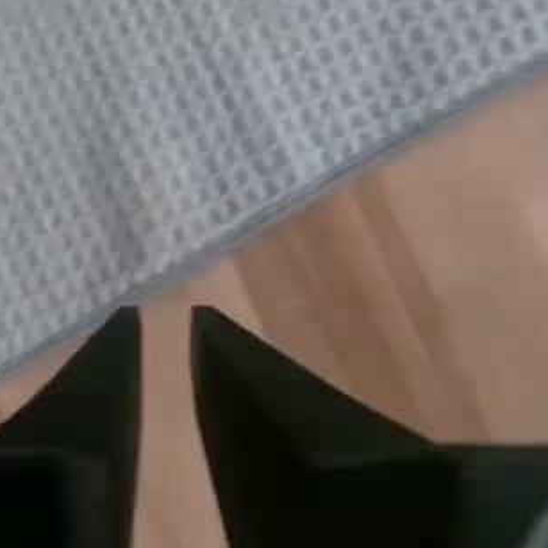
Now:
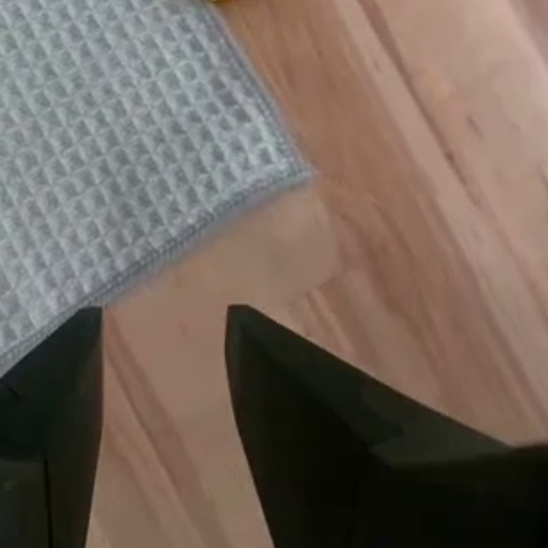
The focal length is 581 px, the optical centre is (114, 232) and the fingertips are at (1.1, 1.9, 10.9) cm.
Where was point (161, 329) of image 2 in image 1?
[436, 195]
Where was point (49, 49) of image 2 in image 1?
out of view
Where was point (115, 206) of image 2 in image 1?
[394, 64]
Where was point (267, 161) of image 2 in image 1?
out of view
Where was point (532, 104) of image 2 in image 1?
out of view
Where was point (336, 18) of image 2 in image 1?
out of view
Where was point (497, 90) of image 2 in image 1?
out of view
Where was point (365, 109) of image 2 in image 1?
out of view
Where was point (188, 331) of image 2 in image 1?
[465, 203]
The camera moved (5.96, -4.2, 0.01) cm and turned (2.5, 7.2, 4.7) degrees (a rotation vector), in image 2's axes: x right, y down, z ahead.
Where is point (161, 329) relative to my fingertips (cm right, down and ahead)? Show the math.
Match in image 1: (436, 195)
Lens distortion: small
Corrected for the turn = (436, 195) rotated by (-2.5, -7.2, -4.7) degrees = (343, 200)
Disparity in x = 343 - 161 = 182 px
Pixels from centre = 343 - 114 = 229 px
Depth = (focal length * move right - pixels from centre * move ahead) / disparity = (581 * 5.96 - 229 * 0.01) / 182 = (3462.76 - 2.29) / 182 = 3460.47 / 182 = 19.0 cm
Right of the camera = (x - centre x) * depth / focal length = (161 - 114) * 19.0 / 581 = 1.5 cm
Down from the camera = (y - centre y) * depth / focal length = (329 - 232) * 19.0 / 581 = 3.2 cm
Offset = (right, down, depth) - fingertips = (1.5, 3.2, 19.0) - (1.1, 1.9, 10.9) = (0.4, 1.3, 8.1) cm
If I closed now, would that point be between the fingertips? no
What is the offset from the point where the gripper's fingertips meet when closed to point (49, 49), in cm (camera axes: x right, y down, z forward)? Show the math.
Match in image 1: out of view, so can't triangulate
Depth: about 19.5 cm
Right of the camera = (x - centre x) * depth / focal length = (49 - 114) * 19.5 / 581 = -2.2 cm
Down from the camera = (y - centre y) * depth / focal length = (49 - 232) * 19.5 / 581 = -6.1 cm
Offset = (right, down, depth) - fingertips = (-2.2, -6.1, 19.5) - (1.1, 1.9, 10.9) = (-3.3, -8.0, 8.6) cm
If I closed now, would that point be between the fingertips? no
